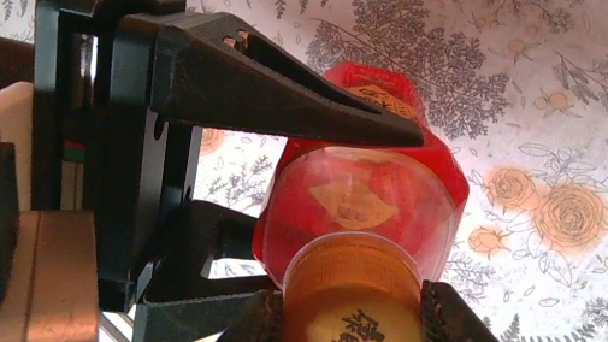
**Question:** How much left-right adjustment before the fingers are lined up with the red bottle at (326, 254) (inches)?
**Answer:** left 0.2

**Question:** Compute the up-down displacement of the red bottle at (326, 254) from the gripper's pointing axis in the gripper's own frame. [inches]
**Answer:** up 0.4

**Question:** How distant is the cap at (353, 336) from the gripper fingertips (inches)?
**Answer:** 0.3

